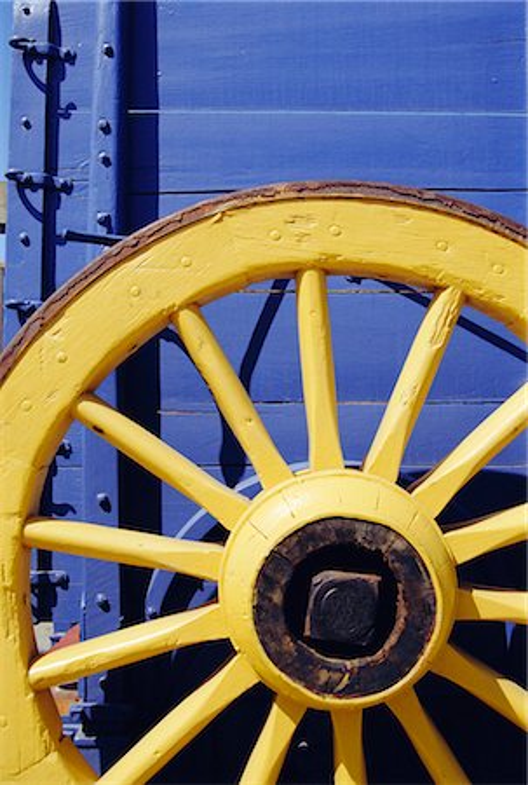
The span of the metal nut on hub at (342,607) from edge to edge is 0.13 m.
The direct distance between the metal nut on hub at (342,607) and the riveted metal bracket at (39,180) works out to 1.15 m.
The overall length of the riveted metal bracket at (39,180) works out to 0.14 m.
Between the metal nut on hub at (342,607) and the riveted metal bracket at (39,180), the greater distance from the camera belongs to the riveted metal bracket.
